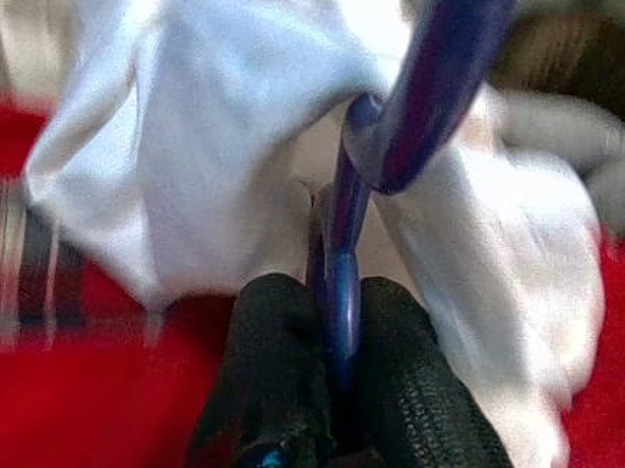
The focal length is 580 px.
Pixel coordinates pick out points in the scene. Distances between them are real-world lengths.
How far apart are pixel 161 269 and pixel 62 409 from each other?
0.058m

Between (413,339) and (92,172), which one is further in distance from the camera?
(92,172)

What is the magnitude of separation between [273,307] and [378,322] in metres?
0.014

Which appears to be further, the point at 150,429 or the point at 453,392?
the point at 150,429

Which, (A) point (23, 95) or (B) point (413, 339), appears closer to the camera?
(B) point (413, 339)

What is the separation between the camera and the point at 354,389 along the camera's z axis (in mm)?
70

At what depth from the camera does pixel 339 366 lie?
0.072 m

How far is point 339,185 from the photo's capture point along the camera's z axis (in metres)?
0.074

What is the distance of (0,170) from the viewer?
23.2cm

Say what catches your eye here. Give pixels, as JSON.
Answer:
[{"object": "blue hanger", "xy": [430, 79]}]

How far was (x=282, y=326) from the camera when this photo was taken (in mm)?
72

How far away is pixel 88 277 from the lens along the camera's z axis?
0.214 metres

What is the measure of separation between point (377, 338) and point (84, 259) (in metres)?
0.173

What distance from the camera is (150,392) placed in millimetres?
191

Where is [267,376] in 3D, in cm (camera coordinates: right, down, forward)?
(-0.5, 1.6, 6.3)

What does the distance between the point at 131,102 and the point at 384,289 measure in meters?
0.116

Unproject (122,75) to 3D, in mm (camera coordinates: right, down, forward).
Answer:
(-54, -45, 167)

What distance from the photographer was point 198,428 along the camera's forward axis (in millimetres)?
63
